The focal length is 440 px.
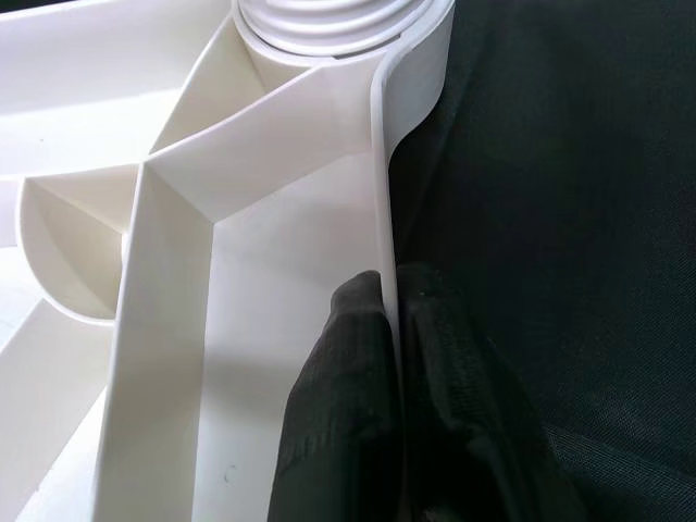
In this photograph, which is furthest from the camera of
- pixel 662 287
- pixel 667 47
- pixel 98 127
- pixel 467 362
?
pixel 98 127

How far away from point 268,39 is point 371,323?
97mm

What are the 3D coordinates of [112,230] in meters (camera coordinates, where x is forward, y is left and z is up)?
(0.158, 0.085, 0.010)

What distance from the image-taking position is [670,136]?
13.8 cm

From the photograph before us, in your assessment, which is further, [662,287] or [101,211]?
[101,211]

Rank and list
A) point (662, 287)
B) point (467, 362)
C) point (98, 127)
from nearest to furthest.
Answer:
1. point (467, 362)
2. point (662, 287)
3. point (98, 127)

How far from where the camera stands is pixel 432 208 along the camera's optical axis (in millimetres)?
147

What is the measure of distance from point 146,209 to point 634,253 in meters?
0.14

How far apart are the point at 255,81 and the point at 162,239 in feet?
0.21

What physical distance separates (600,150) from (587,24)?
54 millimetres

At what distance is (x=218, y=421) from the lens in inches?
5.04

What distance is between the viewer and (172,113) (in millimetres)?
146

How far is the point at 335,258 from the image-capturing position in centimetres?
14.0

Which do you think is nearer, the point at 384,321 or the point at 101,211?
the point at 384,321

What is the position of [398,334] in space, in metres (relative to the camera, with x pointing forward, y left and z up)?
(0.072, -0.008, -0.012)

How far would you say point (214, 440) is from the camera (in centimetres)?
12.5

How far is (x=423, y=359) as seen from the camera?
0.06 meters

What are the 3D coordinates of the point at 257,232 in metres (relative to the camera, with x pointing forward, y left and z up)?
(0.152, 0.032, 0.009)

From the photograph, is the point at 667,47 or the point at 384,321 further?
the point at 667,47

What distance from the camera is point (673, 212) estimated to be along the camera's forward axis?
0.13 m

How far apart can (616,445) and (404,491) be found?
0.08m

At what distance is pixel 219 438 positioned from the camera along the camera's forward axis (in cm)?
12.5

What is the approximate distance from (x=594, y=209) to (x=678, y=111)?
44 millimetres
